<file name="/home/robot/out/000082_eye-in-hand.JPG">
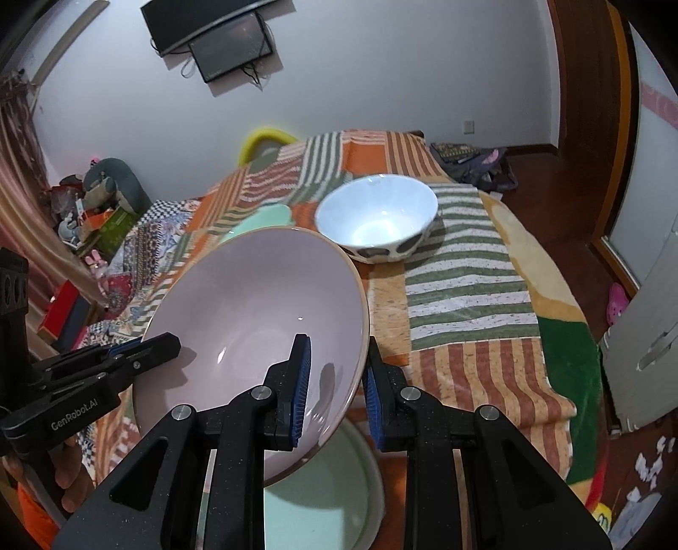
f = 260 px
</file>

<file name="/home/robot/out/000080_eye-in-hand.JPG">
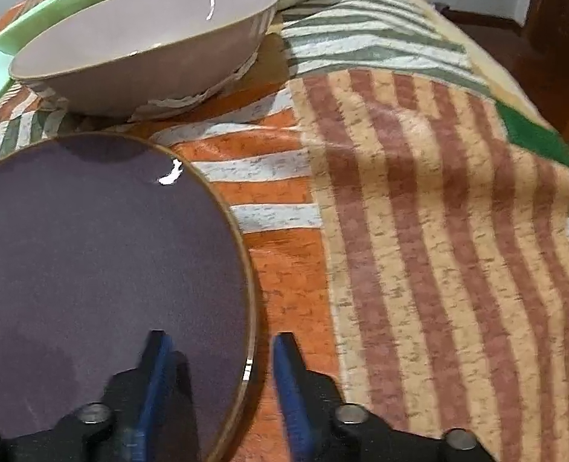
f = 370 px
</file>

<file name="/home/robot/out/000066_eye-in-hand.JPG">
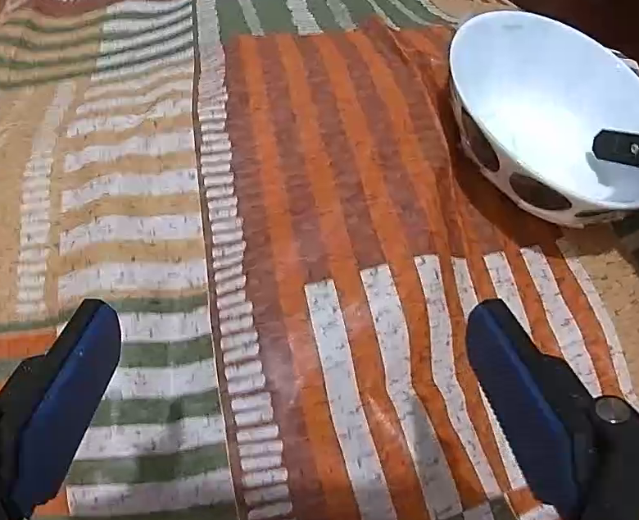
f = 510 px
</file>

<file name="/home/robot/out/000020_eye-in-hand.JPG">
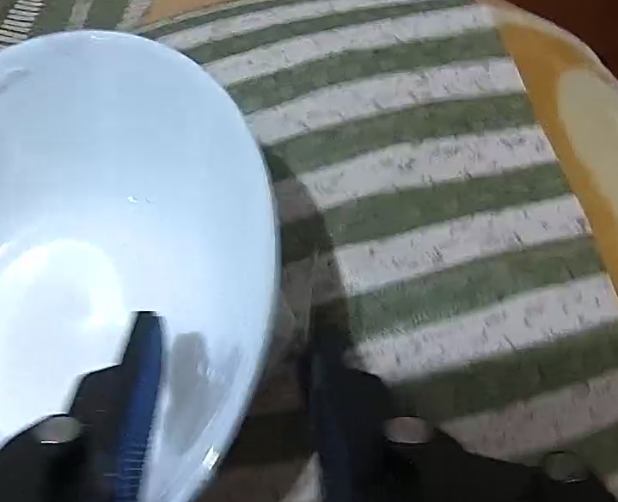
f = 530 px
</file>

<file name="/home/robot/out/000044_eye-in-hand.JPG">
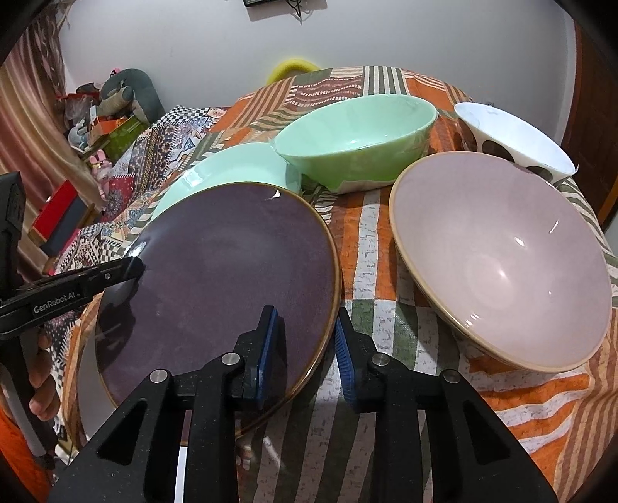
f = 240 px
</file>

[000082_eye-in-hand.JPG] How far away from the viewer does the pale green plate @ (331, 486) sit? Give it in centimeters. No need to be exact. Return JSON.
{"result_cm": 15}
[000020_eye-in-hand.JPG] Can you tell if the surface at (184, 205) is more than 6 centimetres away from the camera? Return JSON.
{"result": true}
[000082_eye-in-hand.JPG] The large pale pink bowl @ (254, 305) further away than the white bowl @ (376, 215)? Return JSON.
{"result": false}
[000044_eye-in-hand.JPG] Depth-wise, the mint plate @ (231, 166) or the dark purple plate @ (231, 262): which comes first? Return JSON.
{"result": "dark purple plate"}
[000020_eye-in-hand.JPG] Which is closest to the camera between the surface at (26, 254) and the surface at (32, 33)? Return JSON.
{"result": "surface at (26, 254)"}
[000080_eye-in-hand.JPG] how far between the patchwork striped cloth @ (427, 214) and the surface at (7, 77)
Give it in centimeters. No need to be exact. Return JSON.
{"result_cm": 36}
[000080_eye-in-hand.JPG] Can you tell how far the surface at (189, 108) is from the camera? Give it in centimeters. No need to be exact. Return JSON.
{"result_cm": 17}
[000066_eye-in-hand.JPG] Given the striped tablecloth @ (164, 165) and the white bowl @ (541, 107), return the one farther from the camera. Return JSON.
{"result": "white bowl"}
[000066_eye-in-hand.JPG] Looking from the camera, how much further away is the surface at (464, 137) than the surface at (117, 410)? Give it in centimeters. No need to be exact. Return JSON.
{"result_cm": 5}
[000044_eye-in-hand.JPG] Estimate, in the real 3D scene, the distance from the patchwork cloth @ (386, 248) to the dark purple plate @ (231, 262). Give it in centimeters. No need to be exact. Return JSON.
{"result_cm": 10}
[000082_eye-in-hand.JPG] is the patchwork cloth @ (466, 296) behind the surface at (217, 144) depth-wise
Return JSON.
{"result": false}
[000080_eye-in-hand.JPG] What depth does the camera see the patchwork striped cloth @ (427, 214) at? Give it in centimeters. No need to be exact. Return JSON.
{"result_cm": 15}
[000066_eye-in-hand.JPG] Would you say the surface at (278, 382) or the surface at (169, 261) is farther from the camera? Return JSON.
{"result": "surface at (169, 261)"}
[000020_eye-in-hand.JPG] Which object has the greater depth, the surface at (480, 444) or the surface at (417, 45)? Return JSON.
{"result": "surface at (417, 45)"}
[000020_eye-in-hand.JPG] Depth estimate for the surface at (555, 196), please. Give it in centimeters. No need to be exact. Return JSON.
{"result_cm": 15}
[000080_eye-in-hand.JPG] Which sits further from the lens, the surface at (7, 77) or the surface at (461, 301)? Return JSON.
{"result": "surface at (7, 77)"}
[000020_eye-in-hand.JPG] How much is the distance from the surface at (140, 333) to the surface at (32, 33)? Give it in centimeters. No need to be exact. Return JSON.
{"result_cm": 24}
